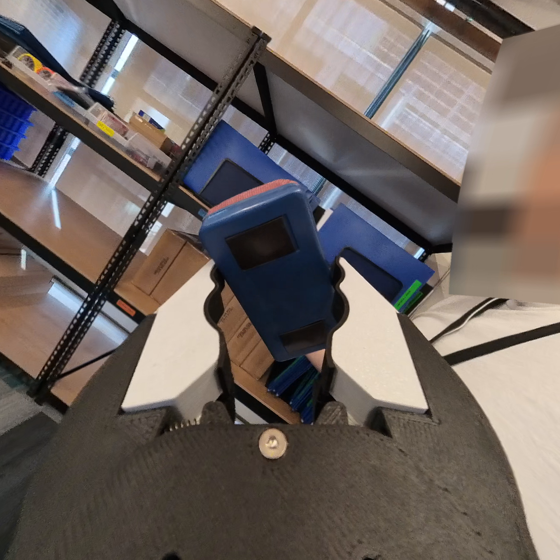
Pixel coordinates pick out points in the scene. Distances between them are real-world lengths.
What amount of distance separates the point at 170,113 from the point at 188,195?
41.39 inches

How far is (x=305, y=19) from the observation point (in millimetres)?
1426

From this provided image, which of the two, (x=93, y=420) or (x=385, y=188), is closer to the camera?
(x=93, y=420)

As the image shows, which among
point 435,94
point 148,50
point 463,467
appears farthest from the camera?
point 148,50

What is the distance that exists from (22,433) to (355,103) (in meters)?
2.320

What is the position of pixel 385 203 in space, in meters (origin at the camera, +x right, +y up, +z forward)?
(0.602, 0.437, 1.346)

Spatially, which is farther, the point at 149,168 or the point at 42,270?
the point at 42,270

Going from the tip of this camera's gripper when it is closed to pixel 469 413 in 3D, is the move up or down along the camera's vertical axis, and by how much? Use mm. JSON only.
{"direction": "down", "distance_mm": 48}

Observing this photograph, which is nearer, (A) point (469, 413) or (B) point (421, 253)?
(A) point (469, 413)

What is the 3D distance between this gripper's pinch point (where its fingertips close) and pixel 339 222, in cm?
82.4

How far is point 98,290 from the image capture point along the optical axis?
994 mm

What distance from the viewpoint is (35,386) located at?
1.061m

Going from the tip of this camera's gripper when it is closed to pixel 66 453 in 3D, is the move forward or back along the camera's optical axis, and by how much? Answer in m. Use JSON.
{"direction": "back", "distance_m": 0.100}

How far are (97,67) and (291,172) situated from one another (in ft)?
4.744

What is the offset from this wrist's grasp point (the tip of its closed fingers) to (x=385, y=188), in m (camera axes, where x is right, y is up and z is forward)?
(0.528, 0.442, 1.023)

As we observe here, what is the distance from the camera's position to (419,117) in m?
1.404

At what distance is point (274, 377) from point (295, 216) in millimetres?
1073

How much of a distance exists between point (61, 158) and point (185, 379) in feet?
7.622

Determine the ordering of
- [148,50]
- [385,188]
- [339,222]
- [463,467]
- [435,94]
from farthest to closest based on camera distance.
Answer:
[148,50] > [435,94] > [385,188] > [339,222] > [463,467]

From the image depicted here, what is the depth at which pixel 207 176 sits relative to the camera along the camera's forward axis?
938 millimetres

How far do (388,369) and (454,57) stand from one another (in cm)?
206.9

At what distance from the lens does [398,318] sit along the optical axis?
0.291 feet

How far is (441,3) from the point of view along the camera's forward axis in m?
1.303

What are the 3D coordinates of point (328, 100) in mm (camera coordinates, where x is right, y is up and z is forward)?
(178, 658, 860)

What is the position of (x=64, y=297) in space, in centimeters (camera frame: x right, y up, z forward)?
(-144.3, -11.6, 157.7)

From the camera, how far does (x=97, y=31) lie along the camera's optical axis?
152.4 cm

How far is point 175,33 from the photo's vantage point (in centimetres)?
123.7
